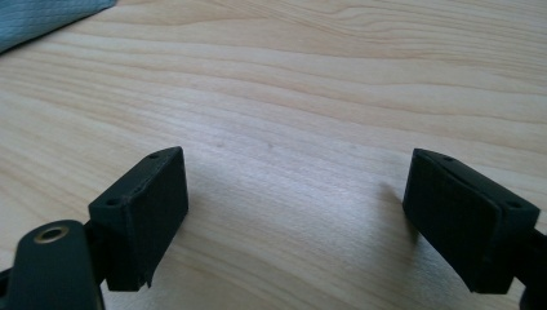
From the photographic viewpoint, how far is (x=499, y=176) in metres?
0.107

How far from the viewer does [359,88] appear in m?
0.127

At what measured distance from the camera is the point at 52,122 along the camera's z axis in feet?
0.386

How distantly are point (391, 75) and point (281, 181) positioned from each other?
0.074 m

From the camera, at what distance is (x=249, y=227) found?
9.8cm

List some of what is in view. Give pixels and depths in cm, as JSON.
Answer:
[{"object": "cloth", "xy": [39, 16], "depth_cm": 13.8}]

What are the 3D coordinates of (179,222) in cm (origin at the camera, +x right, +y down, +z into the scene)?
(-3.1, 2.3, 9.4)

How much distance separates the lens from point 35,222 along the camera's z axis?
0.322 feet

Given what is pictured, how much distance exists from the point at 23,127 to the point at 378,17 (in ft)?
0.576

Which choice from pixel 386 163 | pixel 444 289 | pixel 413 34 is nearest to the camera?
pixel 444 289

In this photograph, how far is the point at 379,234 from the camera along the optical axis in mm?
97

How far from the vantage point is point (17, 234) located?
0.316ft

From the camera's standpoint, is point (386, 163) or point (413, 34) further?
point (413, 34)

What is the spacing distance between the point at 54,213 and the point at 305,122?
0.328ft

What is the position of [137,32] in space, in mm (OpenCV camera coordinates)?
(-69, -62, 143)

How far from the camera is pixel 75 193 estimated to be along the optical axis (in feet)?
0.339

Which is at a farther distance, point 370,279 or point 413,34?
point 413,34

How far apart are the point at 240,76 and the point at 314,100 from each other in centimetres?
3.6
